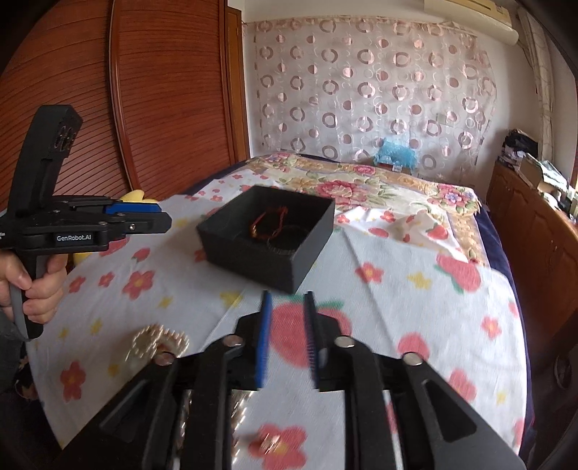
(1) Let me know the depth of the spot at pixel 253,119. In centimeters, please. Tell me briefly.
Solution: The spot at pixel 253,119 is at a depth of 206.4 cm.
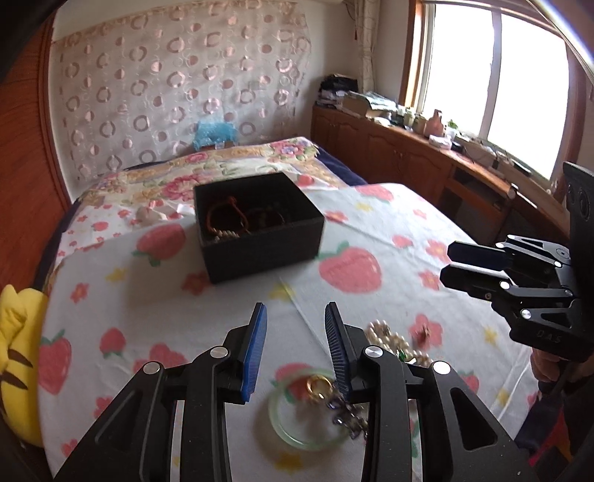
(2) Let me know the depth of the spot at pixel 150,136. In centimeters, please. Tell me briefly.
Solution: The spot at pixel 150,136 is at a depth of 144.9 cm.
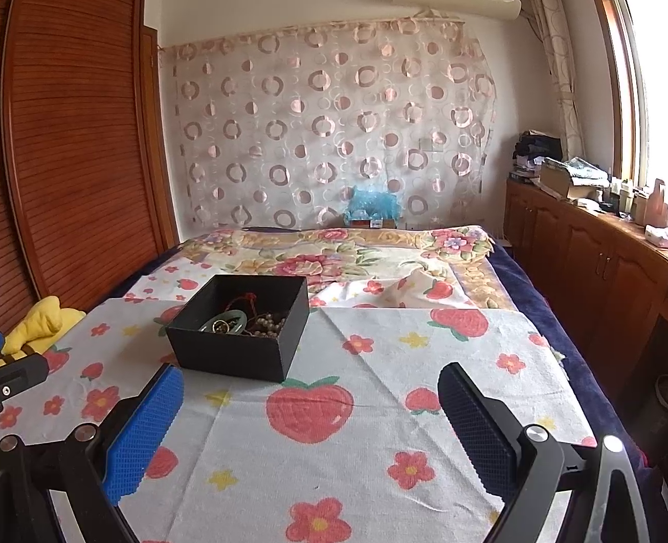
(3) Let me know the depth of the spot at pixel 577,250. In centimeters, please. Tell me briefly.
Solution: The spot at pixel 577,250 is at a depth of 119.5 cm.
